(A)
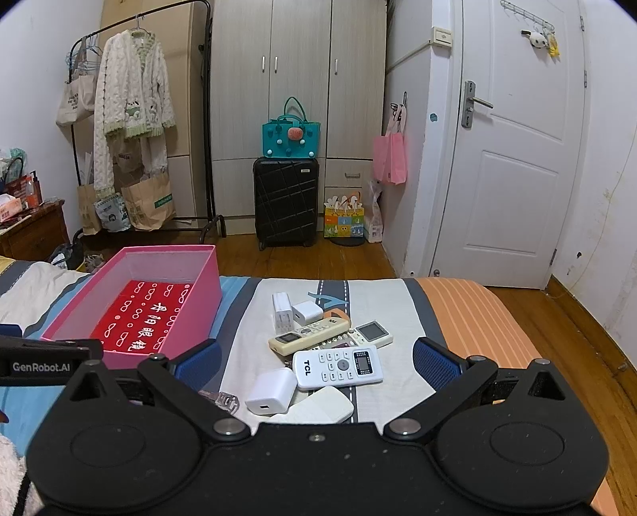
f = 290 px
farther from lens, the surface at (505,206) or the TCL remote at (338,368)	surface at (505,206)
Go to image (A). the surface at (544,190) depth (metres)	1.22
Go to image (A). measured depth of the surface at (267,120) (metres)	1.62
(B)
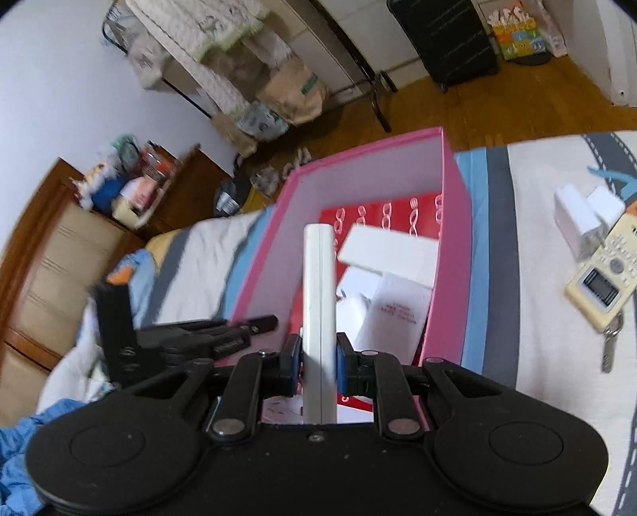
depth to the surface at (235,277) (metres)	0.54
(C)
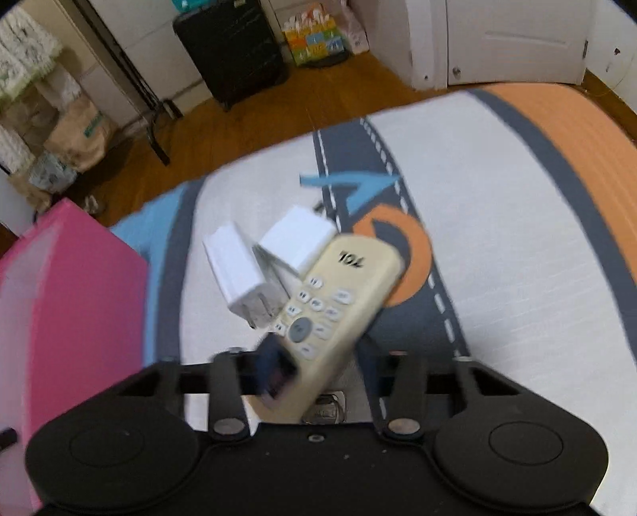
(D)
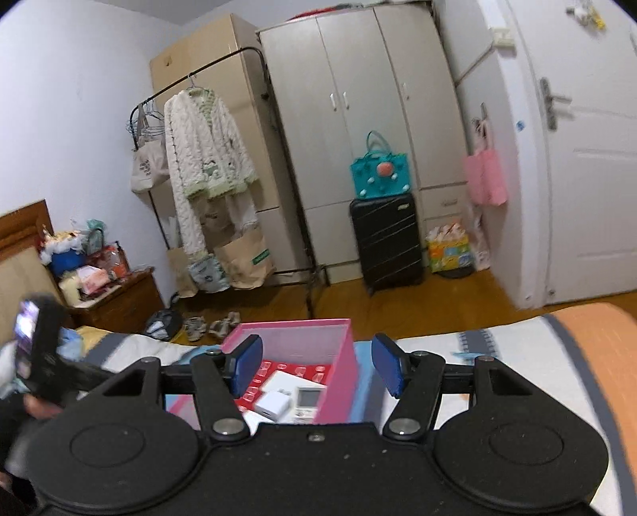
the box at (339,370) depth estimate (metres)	0.37
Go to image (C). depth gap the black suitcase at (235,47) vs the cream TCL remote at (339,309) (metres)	0.83
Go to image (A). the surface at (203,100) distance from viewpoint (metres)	1.63
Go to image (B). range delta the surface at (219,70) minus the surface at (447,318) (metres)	0.90
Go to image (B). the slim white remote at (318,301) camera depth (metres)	0.13
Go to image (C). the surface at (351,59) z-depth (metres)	1.22
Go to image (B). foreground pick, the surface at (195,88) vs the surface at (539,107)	surface at (539,107)
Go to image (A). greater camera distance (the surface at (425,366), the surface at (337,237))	surface at (337,237)
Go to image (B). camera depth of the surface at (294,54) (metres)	1.36
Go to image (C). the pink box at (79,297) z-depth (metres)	0.16
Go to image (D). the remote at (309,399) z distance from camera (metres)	0.39
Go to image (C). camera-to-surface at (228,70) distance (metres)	1.07
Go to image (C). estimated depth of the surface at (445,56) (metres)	0.84
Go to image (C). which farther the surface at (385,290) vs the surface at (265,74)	surface at (265,74)
